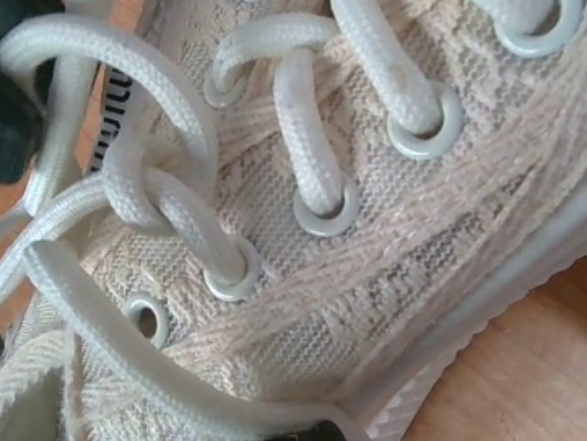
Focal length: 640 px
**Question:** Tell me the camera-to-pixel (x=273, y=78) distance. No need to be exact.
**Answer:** 3 inches

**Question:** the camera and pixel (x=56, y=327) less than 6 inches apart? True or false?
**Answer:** true

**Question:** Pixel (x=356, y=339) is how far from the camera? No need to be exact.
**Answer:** 3 inches

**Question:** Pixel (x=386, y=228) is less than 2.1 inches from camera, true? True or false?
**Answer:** false

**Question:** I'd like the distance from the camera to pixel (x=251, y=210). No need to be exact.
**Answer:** 3 inches

